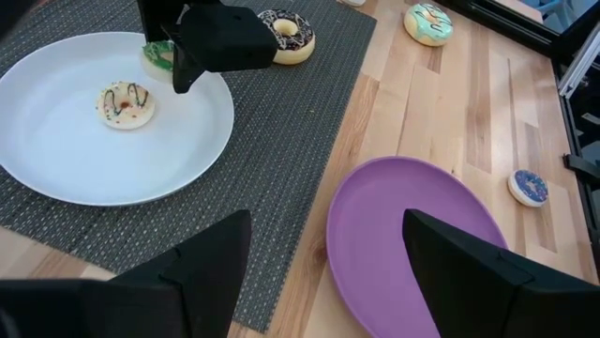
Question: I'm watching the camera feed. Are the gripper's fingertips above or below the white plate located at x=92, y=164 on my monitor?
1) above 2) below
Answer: 2) below

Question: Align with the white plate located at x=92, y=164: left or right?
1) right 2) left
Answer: 2) left

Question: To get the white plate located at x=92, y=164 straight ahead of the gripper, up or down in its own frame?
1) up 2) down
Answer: 2) down

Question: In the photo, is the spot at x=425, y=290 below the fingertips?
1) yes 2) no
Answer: 1) yes

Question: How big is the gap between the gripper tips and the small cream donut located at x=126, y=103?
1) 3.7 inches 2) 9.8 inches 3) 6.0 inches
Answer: 2) 9.8 inches

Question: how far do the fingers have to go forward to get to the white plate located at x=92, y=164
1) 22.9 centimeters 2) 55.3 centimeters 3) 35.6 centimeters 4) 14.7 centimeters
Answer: 4) 14.7 centimeters

